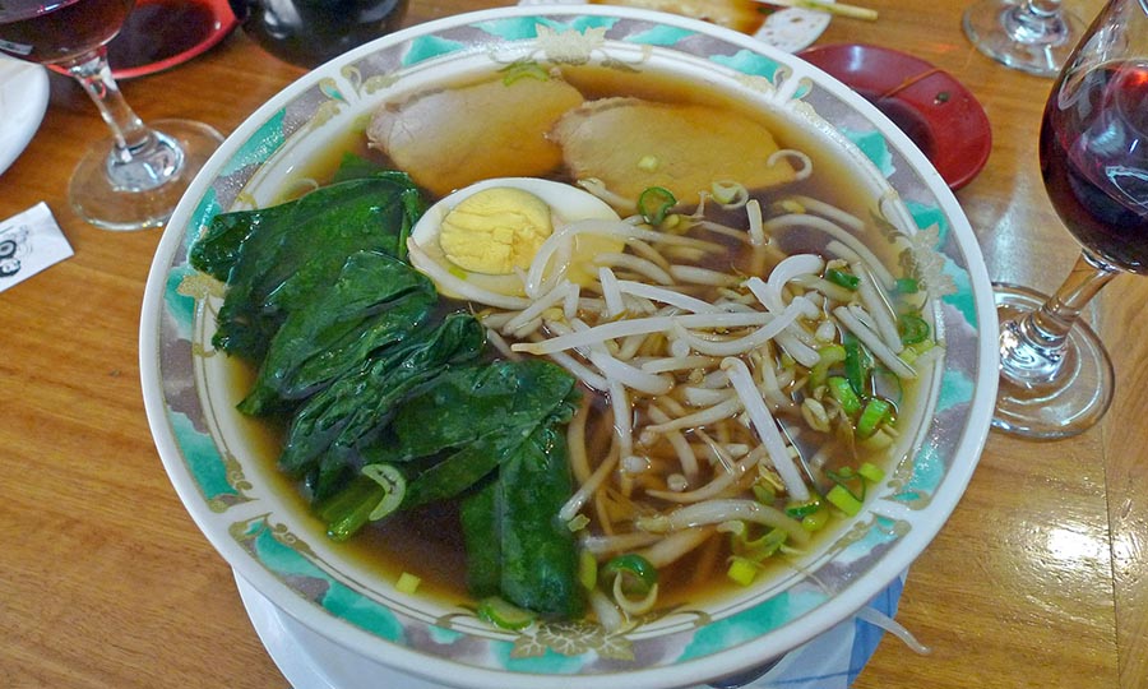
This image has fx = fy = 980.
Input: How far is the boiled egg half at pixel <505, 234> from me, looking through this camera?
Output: 0.257 m
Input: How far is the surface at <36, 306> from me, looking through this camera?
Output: 0.273 m
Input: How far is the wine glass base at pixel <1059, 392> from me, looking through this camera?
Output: 0.256 m
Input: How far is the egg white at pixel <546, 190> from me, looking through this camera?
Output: 0.270 m
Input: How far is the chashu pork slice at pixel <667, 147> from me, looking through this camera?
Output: 0.283 m
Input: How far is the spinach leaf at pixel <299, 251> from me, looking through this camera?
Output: 0.242 m
